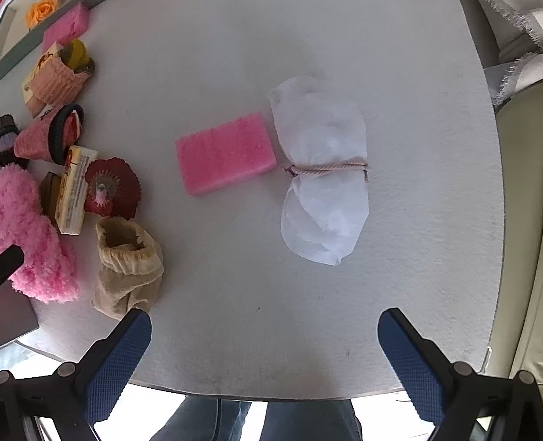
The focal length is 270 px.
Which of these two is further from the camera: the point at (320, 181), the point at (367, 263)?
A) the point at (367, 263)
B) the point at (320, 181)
A
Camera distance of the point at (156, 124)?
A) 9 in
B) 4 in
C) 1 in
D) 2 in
A
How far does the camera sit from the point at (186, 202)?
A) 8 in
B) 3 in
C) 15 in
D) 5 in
A
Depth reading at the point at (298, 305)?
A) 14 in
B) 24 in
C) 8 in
C
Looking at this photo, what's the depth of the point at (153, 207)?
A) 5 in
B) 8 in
B
